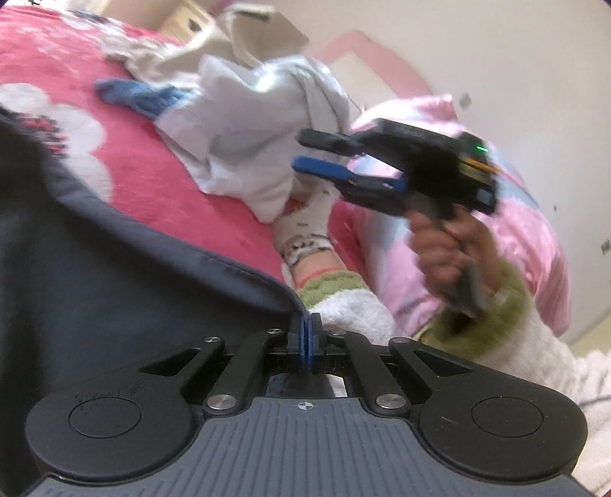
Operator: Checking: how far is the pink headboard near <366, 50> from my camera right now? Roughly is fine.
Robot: Approx. 108 centimeters.
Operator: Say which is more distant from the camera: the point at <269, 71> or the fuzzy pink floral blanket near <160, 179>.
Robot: The point at <269, 71>.
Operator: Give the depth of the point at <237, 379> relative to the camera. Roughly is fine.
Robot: Approx. 7 centimeters.
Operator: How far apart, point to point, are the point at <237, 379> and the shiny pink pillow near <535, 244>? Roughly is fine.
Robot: Approx. 62 centimeters.
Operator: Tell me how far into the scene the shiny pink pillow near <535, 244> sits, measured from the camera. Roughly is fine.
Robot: Approx. 45 centimeters.
